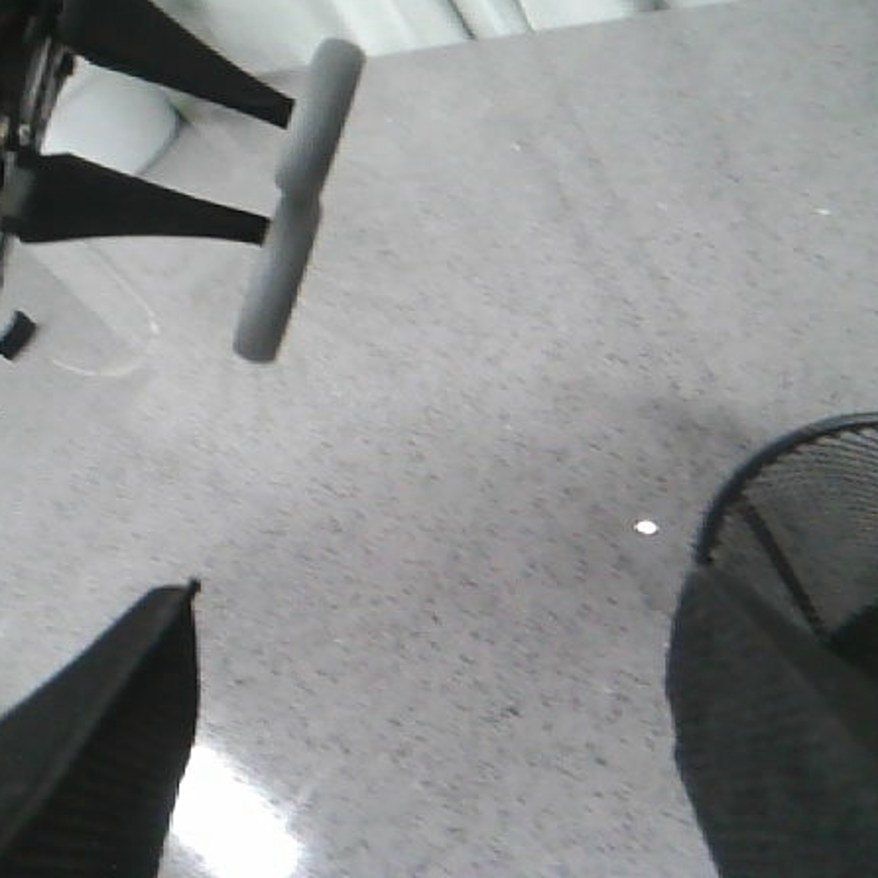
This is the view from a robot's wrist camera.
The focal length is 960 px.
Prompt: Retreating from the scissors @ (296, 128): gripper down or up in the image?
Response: Down.

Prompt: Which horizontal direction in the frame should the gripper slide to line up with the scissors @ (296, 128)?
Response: Left.

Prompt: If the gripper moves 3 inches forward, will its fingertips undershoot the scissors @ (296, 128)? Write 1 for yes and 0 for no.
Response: 1

